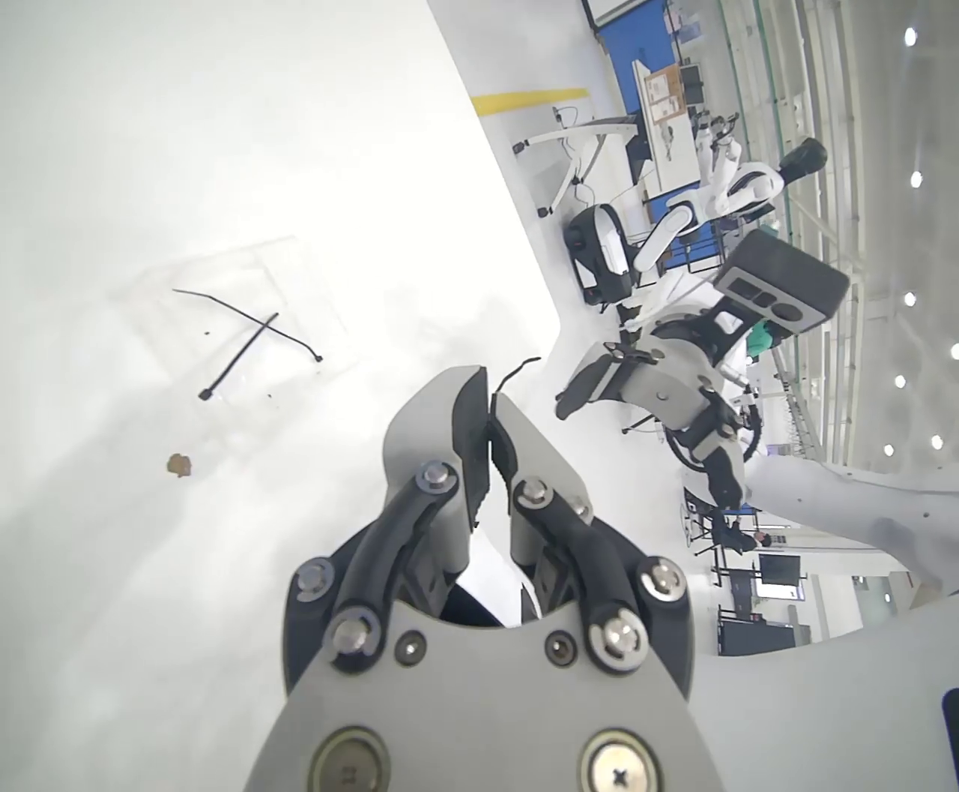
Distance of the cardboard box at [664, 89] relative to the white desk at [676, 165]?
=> 15.2 inches
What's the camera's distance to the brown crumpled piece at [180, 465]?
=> 7.8 inches
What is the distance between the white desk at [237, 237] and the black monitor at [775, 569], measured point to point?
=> 257.8 inches
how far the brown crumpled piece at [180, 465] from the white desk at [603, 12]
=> 237.4 inches
